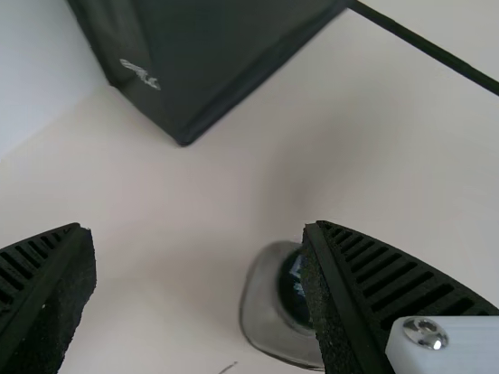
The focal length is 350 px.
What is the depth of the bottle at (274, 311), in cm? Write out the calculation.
Physical size ≈ 9.6 cm
Endpoints: (263, 248), (284, 361)
Apparent size = √((284 − 263)² + (361 − 248)²) = 115 px
Depth = focal length × physical size / apparent size = 350 × 9.6 / 115 = 29.2 cm
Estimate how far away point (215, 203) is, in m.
0.341
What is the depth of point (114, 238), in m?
0.333
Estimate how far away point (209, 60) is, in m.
0.314
